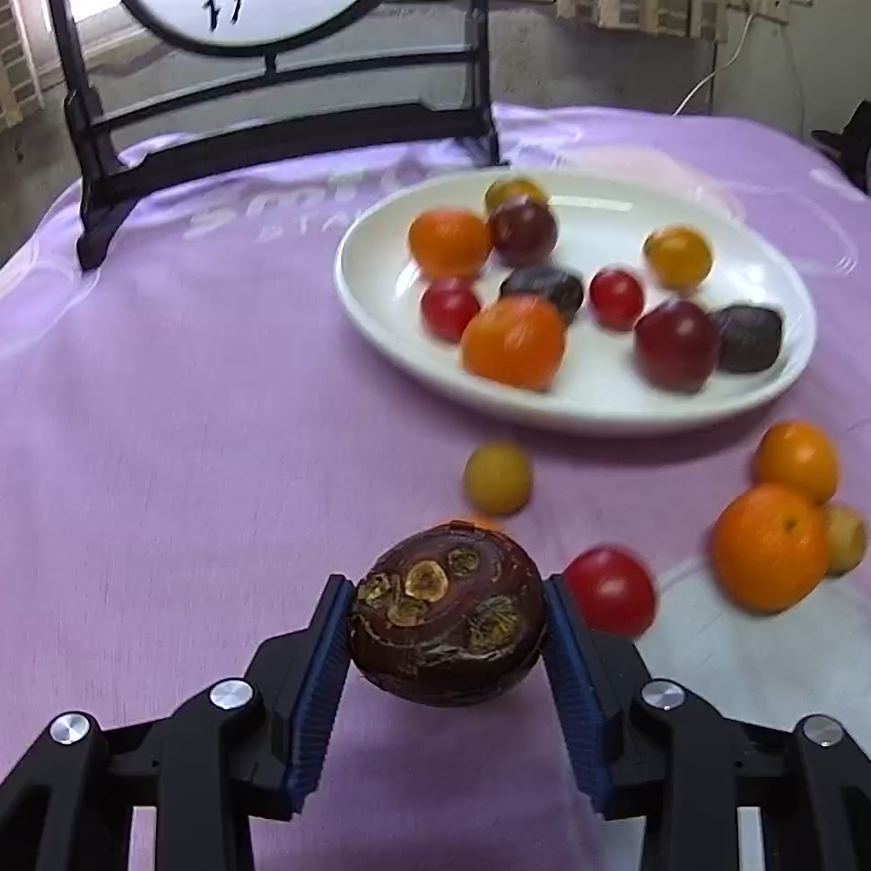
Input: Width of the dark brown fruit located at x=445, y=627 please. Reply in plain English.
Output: The estimated width of the dark brown fruit located at x=445, y=627 is 3.9 cm.
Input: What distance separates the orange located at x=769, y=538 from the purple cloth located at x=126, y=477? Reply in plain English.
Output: The actual distance between the orange located at x=769, y=538 and the purple cloth located at x=126, y=477 is close to 25.3 cm.
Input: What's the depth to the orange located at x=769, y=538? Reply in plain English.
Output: Relative to the camera, the orange located at x=769, y=538 sits at a depth of 15.5 cm.
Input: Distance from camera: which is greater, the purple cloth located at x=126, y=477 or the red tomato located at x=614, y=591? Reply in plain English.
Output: Ranking the purple cloth located at x=126, y=477 and the red tomato located at x=614, y=591 by depth, the farther comes out as the purple cloth.
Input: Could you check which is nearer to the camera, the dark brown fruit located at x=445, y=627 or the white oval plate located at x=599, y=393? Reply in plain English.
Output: Between the dark brown fruit located at x=445, y=627 and the white oval plate located at x=599, y=393, the lens is nearest to the dark brown fruit.
